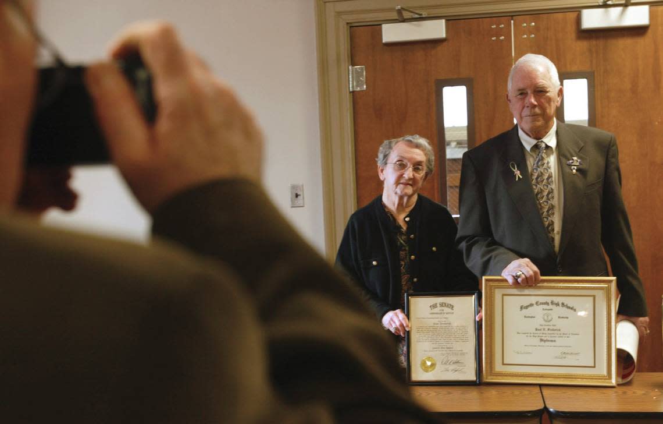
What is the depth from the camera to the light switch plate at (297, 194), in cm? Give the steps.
Edge pixels: (296, 183), (297, 207)
Actual size parallel to the image plane ≈ 12.4 cm
Size in pixels = √((297 - 296)² + (207 - 183)²) = 24 px
Focal length ≈ 700 px
Depth = focal length · actual size / size in pixels = 700 · 12.4 / 24 = 361.7 cm
